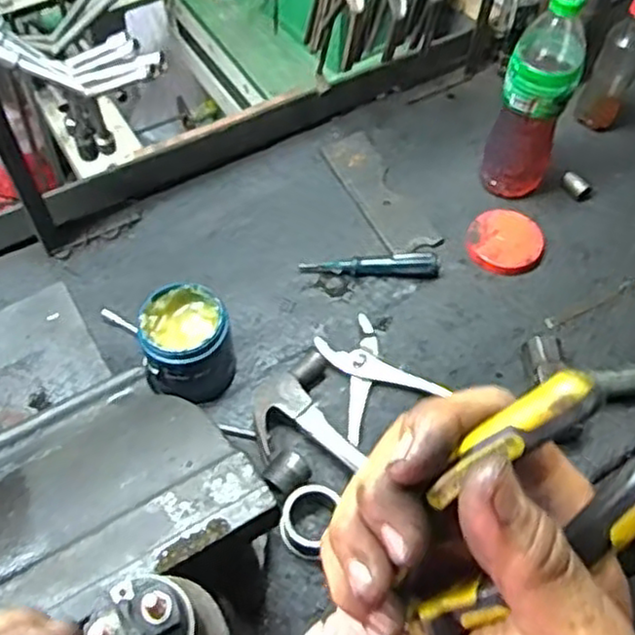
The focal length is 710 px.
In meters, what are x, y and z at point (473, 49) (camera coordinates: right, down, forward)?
(0.231, -0.396, 1.051)

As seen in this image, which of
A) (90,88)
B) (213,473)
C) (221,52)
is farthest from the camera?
(221,52)

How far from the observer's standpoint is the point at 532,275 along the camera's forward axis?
2.878 ft

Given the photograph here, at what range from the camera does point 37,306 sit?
0.655 meters

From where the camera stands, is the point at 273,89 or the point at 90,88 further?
the point at 273,89

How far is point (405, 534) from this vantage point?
0.224 metres

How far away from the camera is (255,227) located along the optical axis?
916 mm

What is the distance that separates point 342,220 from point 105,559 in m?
0.584

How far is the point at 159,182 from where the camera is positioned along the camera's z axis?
0.939 m

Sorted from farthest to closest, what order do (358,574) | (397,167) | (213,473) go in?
(397,167), (213,473), (358,574)

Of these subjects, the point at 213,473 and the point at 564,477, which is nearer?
the point at 564,477

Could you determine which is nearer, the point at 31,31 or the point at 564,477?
the point at 564,477

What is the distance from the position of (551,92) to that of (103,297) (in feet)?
1.885

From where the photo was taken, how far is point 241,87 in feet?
3.966

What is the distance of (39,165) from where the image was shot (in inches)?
49.45

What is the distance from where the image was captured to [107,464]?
1.574 feet

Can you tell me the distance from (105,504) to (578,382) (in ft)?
1.105

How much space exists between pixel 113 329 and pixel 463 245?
0.443 meters

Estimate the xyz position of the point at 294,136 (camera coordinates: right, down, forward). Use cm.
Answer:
(-3.2, -25.4, 99.6)

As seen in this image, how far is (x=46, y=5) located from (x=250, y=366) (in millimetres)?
414

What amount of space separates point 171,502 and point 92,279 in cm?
50.1

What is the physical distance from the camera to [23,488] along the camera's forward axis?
0.476 m

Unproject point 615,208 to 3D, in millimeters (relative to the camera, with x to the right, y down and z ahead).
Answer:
(387, -141, 928)
